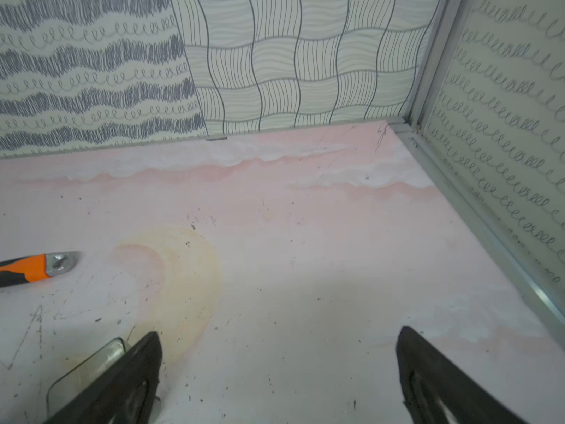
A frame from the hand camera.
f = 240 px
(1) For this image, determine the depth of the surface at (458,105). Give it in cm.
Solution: 37.7
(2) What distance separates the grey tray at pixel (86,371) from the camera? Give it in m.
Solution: 0.186
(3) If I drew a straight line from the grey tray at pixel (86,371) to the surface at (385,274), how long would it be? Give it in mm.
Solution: 268
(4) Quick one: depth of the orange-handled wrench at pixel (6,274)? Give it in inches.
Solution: 9.1
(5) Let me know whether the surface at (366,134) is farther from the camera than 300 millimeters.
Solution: Yes
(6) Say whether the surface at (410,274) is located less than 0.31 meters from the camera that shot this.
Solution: Yes
